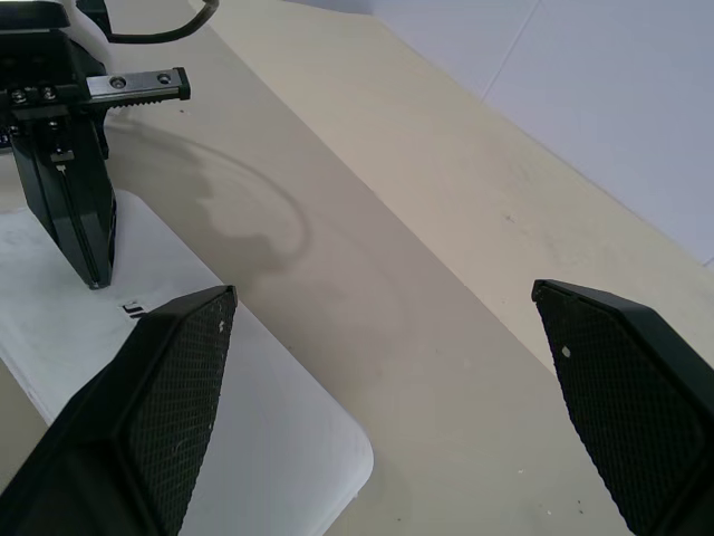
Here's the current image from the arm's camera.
- camera to the surface at (x=613, y=187) distance pls
Measure in cm. Format: JSON
- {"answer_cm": 52.8}
- Where along the depth axis is the surface at (x=598, y=133), counting from the camera in cm? Format: JSON
- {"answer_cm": 52.1}
- Which is further into the scene, the surface at (x=555, y=93) or the surface at (x=97, y=233)? Format: JSON
- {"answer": "surface at (x=555, y=93)"}
